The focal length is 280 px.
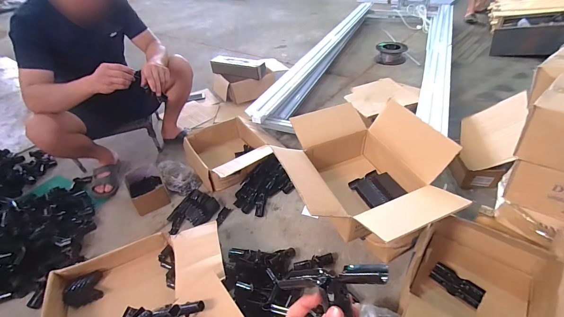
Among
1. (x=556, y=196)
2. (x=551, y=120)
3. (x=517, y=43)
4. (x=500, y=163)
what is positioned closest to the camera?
(x=551, y=120)

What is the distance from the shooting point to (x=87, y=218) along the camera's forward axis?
1095 millimetres

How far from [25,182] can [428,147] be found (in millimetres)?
1694

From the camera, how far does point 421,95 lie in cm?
132.2

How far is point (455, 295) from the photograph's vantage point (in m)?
0.78

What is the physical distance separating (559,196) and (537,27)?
1.90m

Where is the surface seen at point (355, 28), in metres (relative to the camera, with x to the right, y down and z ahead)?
(0.673, -1.201, 2.540)

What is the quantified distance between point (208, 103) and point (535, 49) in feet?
7.52

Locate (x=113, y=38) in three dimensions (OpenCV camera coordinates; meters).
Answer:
(-0.707, -0.504, 1.160)

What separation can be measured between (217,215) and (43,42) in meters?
0.90

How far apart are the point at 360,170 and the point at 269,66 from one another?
3.660 ft

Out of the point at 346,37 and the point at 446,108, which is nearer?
the point at 446,108

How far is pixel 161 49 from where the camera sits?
120.5 cm

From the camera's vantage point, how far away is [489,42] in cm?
218.3

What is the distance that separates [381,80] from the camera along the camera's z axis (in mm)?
1570

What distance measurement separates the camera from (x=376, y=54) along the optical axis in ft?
7.11

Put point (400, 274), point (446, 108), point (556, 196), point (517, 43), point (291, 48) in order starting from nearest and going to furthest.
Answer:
point (556, 196), point (400, 274), point (446, 108), point (517, 43), point (291, 48)

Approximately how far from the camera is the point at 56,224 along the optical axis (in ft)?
3.31

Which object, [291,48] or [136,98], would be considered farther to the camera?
[291,48]

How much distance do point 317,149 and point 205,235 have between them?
46.9 centimetres

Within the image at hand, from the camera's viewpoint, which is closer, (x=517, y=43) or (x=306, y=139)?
(x=306, y=139)

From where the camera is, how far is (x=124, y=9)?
1100 millimetres

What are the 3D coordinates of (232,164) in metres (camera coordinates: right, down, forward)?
(-0.203, 0.024, 1.123)
